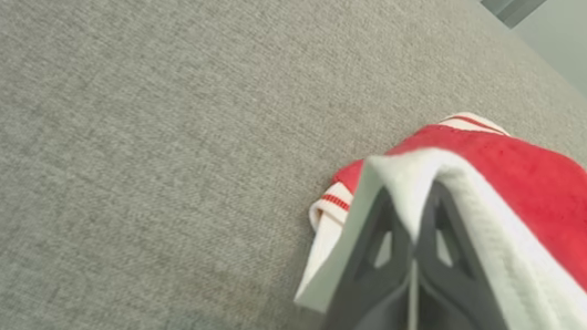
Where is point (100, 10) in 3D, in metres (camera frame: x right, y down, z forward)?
(-0.060, -0.049, 0.184)

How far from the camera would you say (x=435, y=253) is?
0.273 feet

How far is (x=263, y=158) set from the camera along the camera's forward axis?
0.19m

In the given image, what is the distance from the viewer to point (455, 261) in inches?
3.40

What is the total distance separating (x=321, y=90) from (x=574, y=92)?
0.27m

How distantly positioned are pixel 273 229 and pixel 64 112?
6.7 cm

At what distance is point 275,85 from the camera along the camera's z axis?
207 mm

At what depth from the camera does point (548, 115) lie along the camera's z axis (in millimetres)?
331

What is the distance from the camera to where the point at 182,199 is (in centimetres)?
16.6

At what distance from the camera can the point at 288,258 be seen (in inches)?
6.84

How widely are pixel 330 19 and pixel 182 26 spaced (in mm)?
75

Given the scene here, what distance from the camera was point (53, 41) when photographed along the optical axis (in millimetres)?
171

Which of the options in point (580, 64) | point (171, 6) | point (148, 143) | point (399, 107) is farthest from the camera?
point (580, 64)

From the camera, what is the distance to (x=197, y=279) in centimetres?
15.7

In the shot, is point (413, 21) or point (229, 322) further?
point (413, 21)

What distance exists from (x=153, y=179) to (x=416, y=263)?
10.2cm

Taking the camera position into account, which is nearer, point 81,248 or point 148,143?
point 81,248

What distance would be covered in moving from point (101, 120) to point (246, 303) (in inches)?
2.62

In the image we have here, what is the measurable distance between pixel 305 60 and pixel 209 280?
10.3cm

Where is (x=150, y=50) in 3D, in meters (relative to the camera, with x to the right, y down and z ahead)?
(-0.045, -0.037, 0.186)

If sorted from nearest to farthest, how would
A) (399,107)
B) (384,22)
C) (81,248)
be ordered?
1. (81,248)
2. (399,107)
3. (384,22)

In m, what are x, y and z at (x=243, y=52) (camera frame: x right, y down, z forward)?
(-0.018, -0.042, 0.207)

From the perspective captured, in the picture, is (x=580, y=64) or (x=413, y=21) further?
(x=580, y=64)
